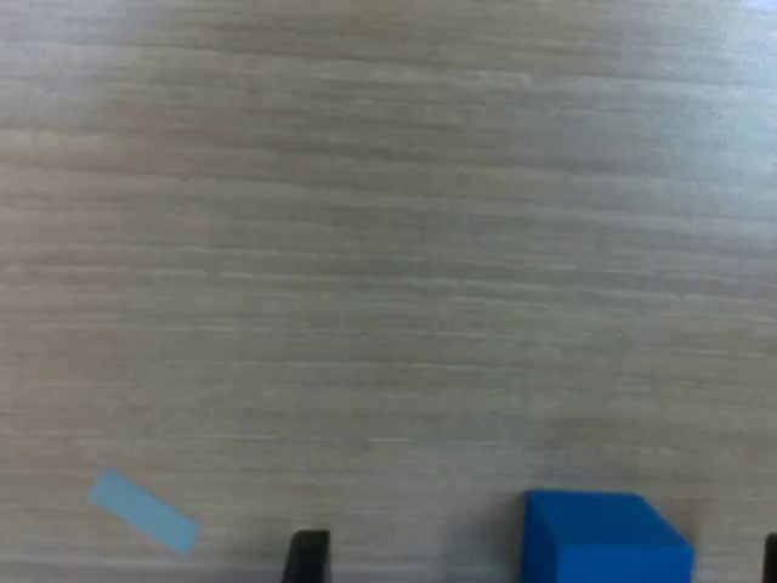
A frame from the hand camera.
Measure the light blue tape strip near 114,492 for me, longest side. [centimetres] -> The overall length of the light blue tape strip near 114,492 works out to 2.3 cm.
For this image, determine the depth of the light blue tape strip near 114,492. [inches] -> The range from the camera to the light blue tape strip near 114,492 is 6.1 in.
